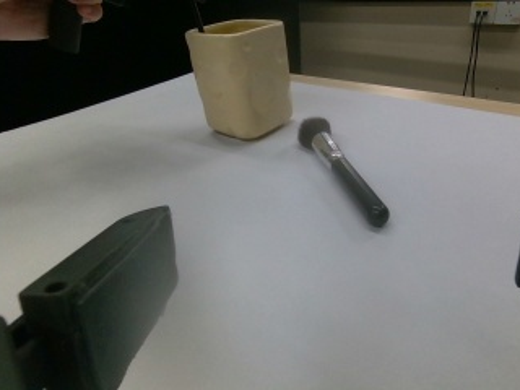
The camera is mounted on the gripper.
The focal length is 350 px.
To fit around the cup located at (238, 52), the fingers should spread 9.6 cm.
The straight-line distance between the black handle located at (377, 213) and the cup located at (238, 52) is 20.5 cm.
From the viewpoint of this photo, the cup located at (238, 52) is 33.0 cm away.
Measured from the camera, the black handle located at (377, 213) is 24.2 cm away.
